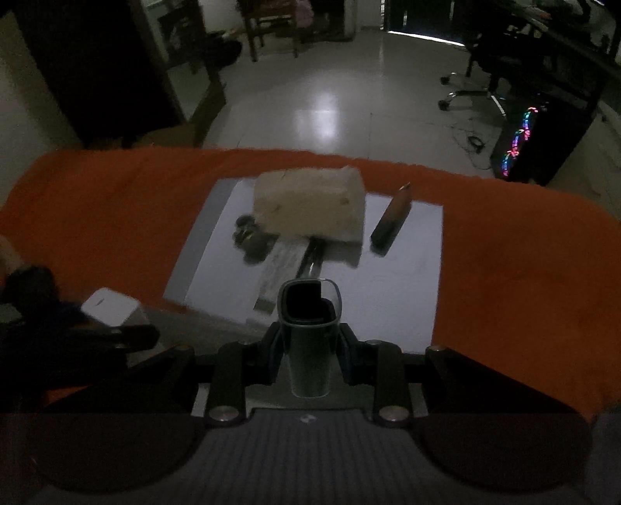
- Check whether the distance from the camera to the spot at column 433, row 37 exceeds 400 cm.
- No
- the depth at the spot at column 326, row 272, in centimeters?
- 38.7 cm
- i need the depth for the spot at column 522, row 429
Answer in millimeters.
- 42 mm
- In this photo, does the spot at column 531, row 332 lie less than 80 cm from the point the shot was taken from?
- Yes
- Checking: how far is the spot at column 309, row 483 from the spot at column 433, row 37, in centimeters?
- 302.2 cm
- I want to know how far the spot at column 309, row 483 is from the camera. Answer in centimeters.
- 3.8 cm
